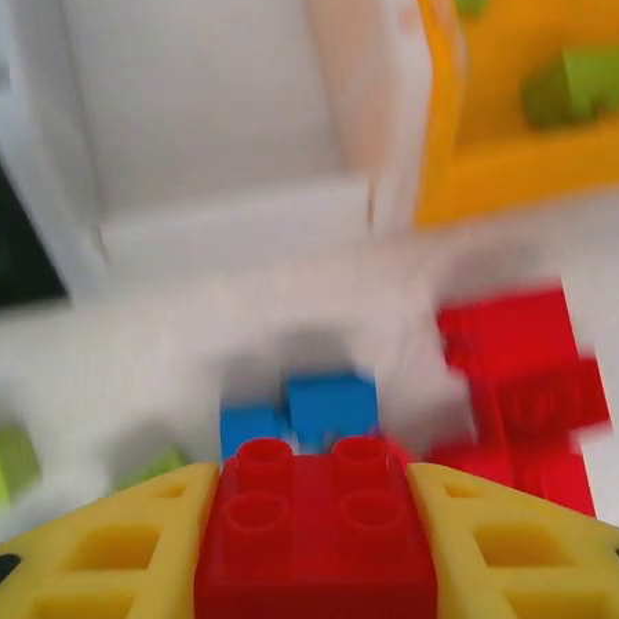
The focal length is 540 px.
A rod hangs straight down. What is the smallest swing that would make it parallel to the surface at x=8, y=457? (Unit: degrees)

About 0°.

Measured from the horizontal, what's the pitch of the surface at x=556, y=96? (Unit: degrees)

About 88°.

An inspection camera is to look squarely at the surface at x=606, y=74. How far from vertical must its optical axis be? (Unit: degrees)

About 3°.

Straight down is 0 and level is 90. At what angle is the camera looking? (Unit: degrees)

About 9°.

